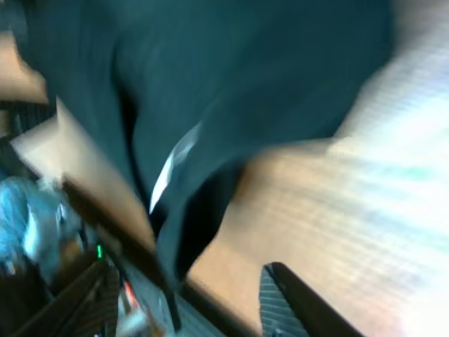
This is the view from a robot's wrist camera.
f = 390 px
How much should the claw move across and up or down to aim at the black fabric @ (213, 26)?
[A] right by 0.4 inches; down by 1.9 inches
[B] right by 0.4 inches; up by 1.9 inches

[B]

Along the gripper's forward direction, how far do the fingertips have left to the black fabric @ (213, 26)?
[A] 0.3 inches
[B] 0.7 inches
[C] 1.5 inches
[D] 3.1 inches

[D]

